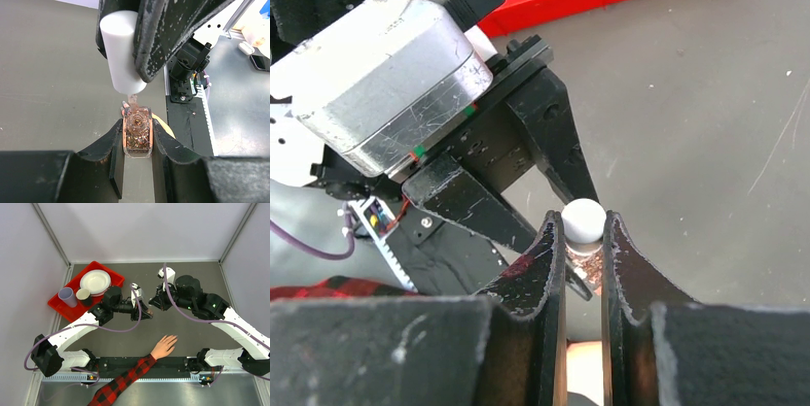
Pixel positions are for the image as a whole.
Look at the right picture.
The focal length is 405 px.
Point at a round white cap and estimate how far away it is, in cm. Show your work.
Pixel: (585, 222)
Edge pixels: (583, 198), (583, 244)
Span in the image = 244 − 198 = 46 px
Physical span ≈ 1.5 cm
Depth = focal length × physical span ÷ span in the image = 405 × 1.5 ÷ 46 = 13.2 cm
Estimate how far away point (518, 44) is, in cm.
16.8
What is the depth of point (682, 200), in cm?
46.7
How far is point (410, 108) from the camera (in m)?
0.10
